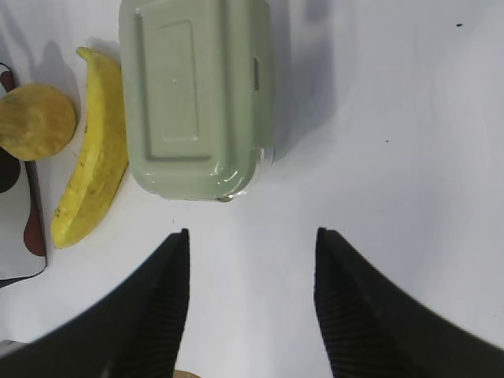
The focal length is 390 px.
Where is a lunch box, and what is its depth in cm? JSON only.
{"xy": [195, 94], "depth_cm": 22.9}
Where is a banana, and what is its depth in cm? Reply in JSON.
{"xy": [95, 153], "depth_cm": 31.4}
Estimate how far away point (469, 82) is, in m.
0.21
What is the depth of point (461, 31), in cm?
21.1
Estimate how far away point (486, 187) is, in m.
0.21
